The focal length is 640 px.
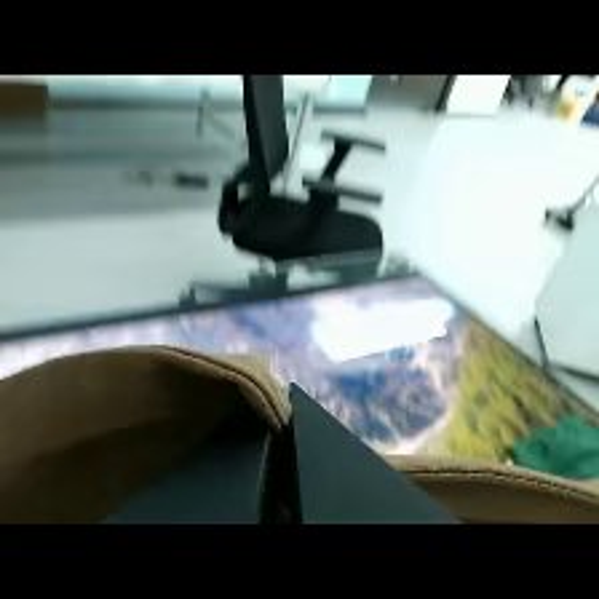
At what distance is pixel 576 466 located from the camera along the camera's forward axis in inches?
38.53

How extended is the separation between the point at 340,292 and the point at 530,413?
43.6 centimetres

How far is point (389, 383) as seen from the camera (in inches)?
44.59

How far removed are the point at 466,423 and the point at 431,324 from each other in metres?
0.285

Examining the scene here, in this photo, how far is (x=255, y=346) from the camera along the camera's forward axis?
1.142 m

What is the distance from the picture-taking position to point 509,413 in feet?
3.714

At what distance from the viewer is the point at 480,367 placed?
1.228 metres

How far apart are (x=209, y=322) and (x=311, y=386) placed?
0.746 feet

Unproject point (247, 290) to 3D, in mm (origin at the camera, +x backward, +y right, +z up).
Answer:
(-1283, -63, 39)

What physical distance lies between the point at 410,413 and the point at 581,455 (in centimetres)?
26.8

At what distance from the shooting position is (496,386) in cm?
119.0

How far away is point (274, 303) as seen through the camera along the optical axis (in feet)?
4.144

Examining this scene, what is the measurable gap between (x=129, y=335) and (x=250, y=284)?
11.68 inches

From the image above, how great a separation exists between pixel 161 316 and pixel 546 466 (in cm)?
68.5

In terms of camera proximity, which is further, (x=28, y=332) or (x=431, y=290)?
(x=431, y=290)

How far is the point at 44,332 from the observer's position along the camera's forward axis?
1.052 m

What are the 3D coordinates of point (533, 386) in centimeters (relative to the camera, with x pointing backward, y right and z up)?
(-121.4, 48.1, -14.5)

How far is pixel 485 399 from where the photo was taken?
3.774ft

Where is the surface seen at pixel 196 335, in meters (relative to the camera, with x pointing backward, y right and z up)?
(-1.136, -0.146, -0.046)
